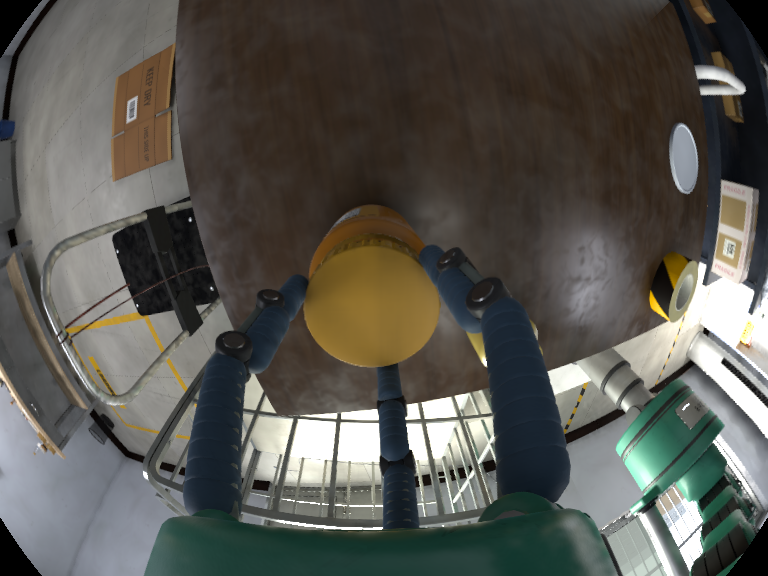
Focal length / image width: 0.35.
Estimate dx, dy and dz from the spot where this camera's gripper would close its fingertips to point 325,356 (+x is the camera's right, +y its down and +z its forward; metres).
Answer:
(-0.077, 0.083, 0.209)

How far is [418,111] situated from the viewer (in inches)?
10.03

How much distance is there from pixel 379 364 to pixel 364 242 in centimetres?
8.3

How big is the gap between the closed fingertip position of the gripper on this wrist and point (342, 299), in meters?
0.021

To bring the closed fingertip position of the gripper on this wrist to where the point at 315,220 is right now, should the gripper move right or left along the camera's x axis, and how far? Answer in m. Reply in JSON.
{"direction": "left", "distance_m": 0.072}

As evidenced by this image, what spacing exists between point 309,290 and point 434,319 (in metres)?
0.079

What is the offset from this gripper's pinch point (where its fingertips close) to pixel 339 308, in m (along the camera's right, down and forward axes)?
(-0.020, -0.003, -0.005)

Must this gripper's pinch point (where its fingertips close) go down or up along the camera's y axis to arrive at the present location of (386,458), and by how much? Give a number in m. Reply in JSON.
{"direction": "down", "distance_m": 0.073}

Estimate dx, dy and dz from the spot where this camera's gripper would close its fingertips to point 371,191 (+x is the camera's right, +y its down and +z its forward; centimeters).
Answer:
(-0.7, -12.4, 12.4)

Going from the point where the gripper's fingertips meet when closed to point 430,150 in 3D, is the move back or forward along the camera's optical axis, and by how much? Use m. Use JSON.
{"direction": "forward", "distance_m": 0.107}

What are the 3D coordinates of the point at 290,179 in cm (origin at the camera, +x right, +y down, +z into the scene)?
(-10.7, -12.4, 27.9)

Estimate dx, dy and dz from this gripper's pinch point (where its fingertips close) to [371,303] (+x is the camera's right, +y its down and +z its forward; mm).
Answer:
(0, -6, -5)

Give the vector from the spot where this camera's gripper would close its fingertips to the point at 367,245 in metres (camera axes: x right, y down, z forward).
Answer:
(-0.002, -0.039, -0.018)

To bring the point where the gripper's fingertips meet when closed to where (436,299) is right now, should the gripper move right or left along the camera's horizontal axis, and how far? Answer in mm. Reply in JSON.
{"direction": "right", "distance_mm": 39}

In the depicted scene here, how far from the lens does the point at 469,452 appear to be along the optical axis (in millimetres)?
709

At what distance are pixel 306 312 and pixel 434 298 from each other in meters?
0.079

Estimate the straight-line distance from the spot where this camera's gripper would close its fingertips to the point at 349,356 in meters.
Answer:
0.035

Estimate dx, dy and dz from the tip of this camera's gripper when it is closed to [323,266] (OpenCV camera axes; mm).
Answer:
(-27, -28, -16)

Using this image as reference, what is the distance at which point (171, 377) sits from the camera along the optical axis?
1.330 metres

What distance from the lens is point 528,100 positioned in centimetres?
24.6
